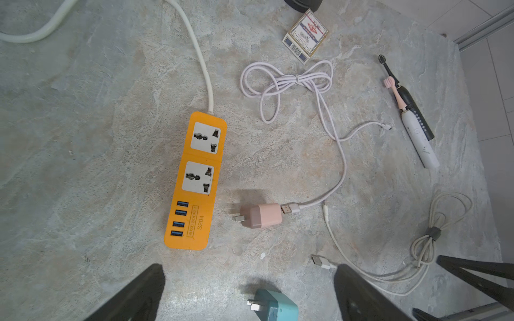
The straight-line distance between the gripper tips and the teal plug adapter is 6.1in.
